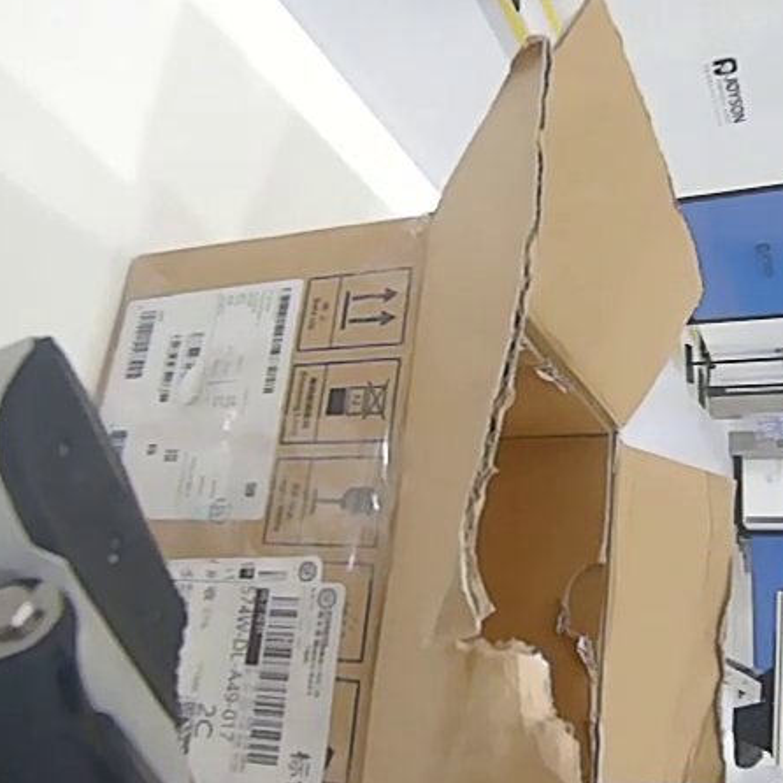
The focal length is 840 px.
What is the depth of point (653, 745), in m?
0.554
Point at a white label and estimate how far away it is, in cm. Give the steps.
Pixel: (195, 394)
Edge pixels: (173, 518), (212, 291)
Size in the image = √((212 − 173)² + (518 − 291)²) = 230 px
Actual size ≈ 9.7 cm
Depth = focal length × actual size ÷ size in the image = 840 × 9.7 ÷ 230 = 35.4 cm
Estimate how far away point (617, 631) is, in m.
0.554
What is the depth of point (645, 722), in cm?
55.4
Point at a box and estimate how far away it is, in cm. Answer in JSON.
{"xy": [452, 599], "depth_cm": 18.5}
